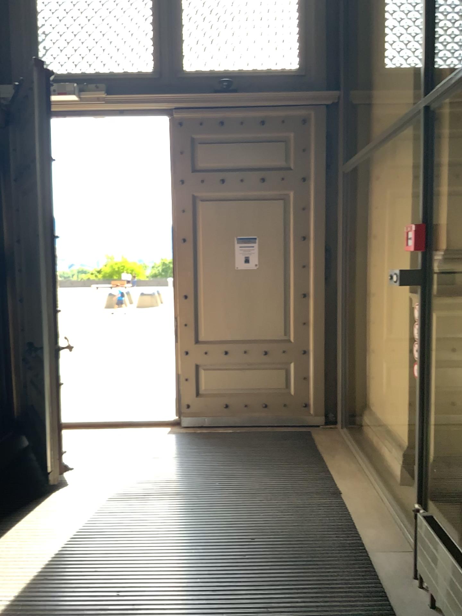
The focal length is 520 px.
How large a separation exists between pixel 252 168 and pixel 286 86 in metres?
0.75

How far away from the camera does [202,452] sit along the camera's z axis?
417 cm

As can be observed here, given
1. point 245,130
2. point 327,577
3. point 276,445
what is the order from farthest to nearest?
point 245,130
point 276,445
point 327,577

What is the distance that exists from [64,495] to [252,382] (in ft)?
6.50

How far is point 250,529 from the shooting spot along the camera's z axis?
2971mm

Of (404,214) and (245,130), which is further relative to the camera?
(245,130)

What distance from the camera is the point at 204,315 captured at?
4.78 m

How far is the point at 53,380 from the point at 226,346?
1724 mm

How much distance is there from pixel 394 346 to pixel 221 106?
2.55 metres

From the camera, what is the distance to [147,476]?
369cm

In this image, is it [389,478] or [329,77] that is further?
[329,77]

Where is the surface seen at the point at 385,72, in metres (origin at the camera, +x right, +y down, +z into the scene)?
(1.16, -1.72, 3.87)

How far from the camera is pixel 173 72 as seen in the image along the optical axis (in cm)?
457

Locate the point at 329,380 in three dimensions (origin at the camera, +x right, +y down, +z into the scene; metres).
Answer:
(0.91, 0.72, 4.71)

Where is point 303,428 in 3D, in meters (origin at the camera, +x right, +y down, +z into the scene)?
(0.67, 1.16, 4.72)

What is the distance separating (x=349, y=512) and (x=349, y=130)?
3.16 metres

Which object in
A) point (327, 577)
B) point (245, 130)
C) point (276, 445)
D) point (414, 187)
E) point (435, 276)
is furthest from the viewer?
point (245, 130)

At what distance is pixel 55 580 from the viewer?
254 cm

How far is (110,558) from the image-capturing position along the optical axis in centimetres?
270

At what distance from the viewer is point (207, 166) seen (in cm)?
466

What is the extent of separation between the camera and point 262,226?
15.4 feet

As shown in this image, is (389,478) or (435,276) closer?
(435,276)

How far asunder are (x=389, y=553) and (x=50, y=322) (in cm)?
254
